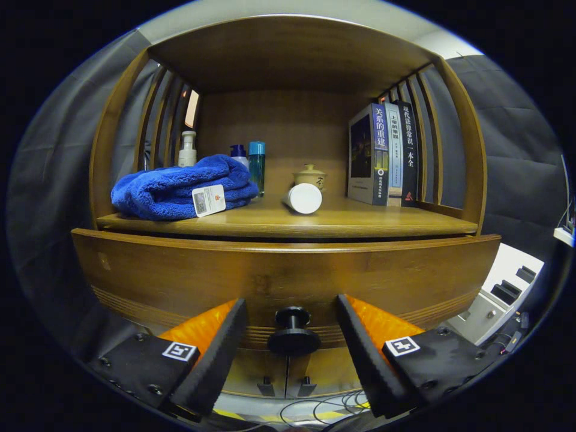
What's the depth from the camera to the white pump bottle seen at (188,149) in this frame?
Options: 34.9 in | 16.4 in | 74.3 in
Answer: 16.4 in
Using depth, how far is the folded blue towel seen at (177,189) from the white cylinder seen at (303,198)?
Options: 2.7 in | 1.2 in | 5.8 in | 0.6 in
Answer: 5.8 in
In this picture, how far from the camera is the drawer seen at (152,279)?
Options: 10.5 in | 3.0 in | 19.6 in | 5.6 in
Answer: 5.6 in
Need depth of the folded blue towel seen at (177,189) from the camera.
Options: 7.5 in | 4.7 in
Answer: 7.5 in
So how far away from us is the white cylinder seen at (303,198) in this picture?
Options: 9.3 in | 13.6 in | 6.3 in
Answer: 9.3 in
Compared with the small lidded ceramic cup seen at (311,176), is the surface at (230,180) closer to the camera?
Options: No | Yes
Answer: Yes
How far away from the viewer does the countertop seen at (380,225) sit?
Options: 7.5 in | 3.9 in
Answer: 7.5 in
